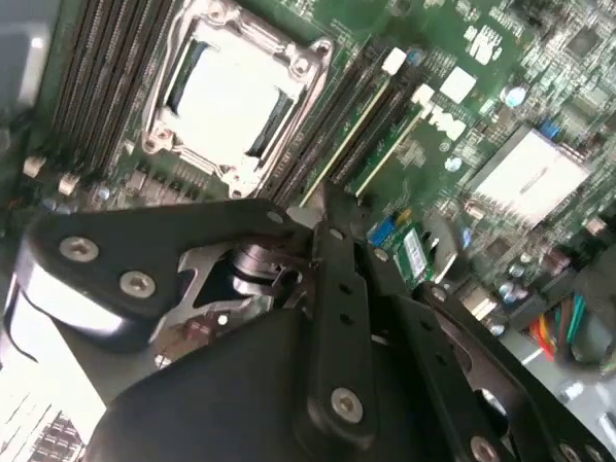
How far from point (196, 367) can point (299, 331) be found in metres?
0.02

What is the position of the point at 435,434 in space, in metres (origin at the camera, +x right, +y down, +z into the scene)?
(0.022, 0.035, 0.071)

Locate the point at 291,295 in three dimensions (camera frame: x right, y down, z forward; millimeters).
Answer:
(-5, 17, 110)

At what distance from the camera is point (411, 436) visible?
73 mm

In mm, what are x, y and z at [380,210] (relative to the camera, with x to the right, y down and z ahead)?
(43, -12, 244)

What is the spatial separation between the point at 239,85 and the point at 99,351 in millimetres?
162

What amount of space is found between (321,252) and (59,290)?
2.56 inches

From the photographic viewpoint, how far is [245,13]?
0.19m

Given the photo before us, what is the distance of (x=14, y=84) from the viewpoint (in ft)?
0.67

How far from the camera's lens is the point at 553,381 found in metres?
0.24

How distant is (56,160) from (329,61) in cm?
16.3

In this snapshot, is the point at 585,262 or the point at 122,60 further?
the point at 585,262

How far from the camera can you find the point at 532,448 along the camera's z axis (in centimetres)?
8.6

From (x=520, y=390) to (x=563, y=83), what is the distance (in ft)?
0.56

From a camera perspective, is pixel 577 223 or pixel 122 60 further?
pixel 577 223

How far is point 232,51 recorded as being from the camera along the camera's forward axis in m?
0.20

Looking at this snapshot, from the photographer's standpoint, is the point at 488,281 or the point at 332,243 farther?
the point at 488,281

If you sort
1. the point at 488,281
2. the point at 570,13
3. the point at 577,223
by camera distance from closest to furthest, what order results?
the point at 570,13
the point at 577,223
the point at 488,281

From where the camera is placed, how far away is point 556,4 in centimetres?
18.4

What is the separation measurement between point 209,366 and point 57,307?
29 millimetres

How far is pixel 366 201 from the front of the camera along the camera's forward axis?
24.1 cm

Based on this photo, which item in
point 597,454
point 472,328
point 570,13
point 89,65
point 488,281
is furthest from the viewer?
point 488,281

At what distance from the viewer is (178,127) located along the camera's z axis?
21.7 centimetres
